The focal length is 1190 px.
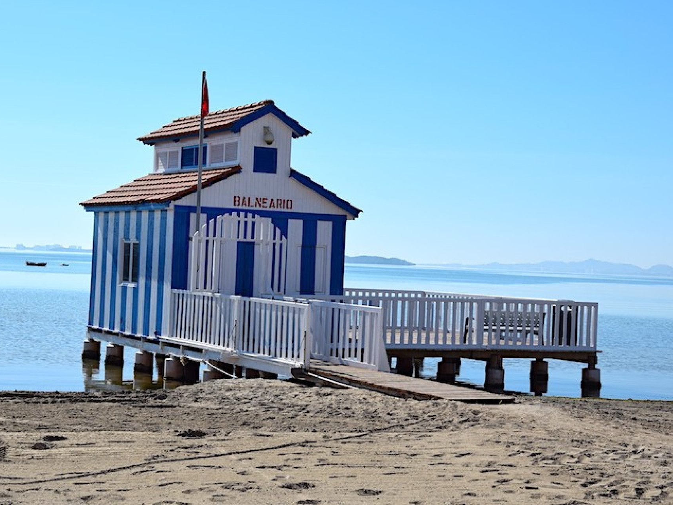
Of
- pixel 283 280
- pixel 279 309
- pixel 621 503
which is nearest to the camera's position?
pixel 621 503

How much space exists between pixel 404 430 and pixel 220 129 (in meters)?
12.3

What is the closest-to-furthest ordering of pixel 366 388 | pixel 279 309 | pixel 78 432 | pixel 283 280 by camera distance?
pixel 78 432, pixel 366 388, pixel 279 309, pixel 283 280

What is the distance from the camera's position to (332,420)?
13.9m

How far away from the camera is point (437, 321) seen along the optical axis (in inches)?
857

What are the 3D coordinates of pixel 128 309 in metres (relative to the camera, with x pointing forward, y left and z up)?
(24.67, 4.31, -1.17)

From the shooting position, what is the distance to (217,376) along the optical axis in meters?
20.4

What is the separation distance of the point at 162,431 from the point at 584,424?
4655 millimetres

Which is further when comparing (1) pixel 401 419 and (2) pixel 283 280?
(2) pixel 283 280

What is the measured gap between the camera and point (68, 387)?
23575mm

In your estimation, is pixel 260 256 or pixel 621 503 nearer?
pixel 621 503

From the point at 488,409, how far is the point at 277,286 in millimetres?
9569

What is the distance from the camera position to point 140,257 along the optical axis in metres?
24.0

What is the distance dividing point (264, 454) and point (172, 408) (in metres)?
3.94

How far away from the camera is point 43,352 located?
32847 mm

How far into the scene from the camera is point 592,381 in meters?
23.4

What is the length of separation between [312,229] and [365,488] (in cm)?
1432

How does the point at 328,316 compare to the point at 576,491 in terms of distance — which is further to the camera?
the point at 328,316

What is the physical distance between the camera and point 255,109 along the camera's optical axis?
78.5ft

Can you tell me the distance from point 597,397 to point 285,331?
7.49m

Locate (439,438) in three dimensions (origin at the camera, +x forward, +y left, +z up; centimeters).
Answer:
(1221, -105, -191)

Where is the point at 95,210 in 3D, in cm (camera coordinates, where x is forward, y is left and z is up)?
(2650, 536, 93)

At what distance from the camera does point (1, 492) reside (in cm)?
926
